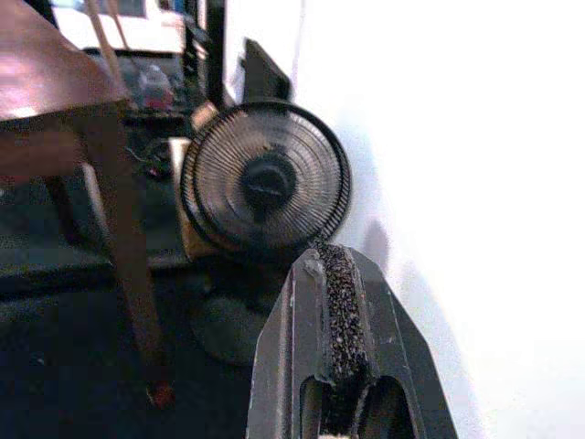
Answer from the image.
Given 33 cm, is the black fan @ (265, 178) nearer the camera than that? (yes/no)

No

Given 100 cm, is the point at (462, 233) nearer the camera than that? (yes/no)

Yes

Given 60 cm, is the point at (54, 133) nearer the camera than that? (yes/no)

Yes

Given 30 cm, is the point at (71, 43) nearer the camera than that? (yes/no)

No

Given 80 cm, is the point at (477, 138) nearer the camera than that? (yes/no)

Yes

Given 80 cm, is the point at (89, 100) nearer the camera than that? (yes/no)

Yes

